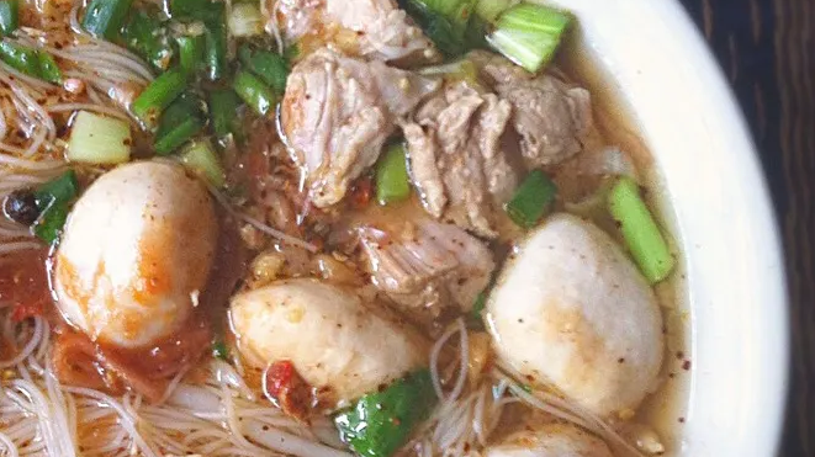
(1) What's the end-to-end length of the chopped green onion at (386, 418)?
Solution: 1.8 centimetres.
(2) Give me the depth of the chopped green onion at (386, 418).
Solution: 20.3 centimetres.
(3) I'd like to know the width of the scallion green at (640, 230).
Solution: 0.7 centimetres.
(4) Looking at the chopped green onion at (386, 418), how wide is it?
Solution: 1.0 centimetres.
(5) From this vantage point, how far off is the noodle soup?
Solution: 20.7 centimetres.
